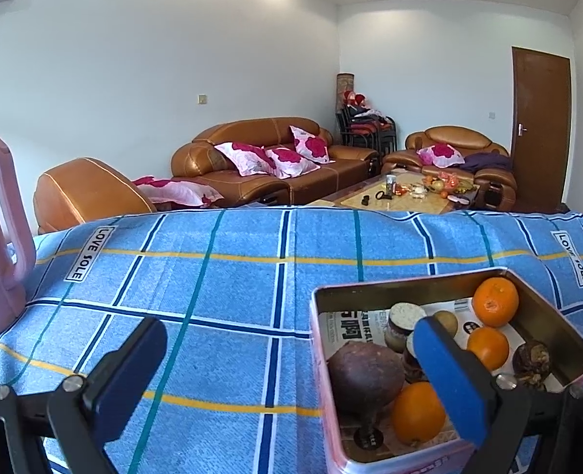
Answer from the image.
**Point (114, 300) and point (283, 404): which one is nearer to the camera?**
point (283, 404)

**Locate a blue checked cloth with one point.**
(219, 290)

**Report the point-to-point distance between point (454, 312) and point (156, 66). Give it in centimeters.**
258.5

